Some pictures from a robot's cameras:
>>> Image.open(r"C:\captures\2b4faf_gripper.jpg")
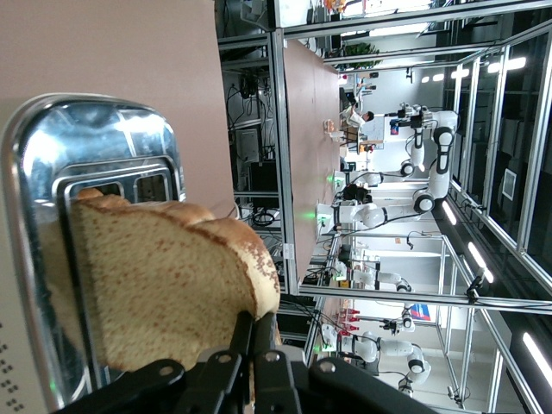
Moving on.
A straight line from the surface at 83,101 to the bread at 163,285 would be 12.4 cm long.
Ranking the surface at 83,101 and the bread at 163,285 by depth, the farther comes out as the surface at 83,101.
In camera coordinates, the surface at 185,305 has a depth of 16.5 cm.
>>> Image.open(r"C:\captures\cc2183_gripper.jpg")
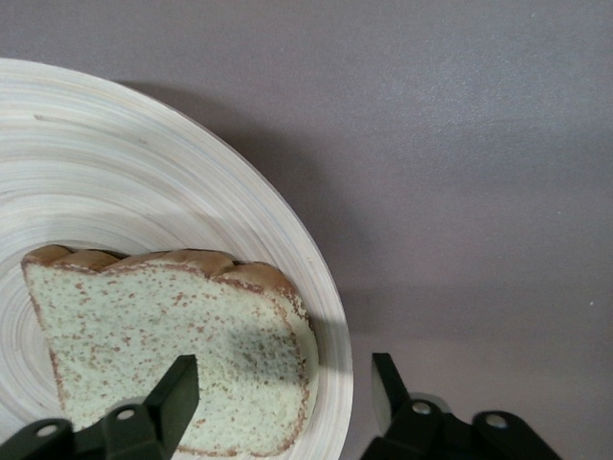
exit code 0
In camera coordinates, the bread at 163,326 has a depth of 17.2 cm.
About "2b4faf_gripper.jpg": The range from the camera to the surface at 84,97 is 20.6 cm.
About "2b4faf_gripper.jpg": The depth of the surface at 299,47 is 162.3 cm.
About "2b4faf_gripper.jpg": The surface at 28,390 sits 18.6 cm from the camera.
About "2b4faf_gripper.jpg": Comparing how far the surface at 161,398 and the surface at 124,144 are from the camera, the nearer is the surface at 161,398.
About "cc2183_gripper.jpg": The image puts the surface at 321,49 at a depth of 17.7 cm.
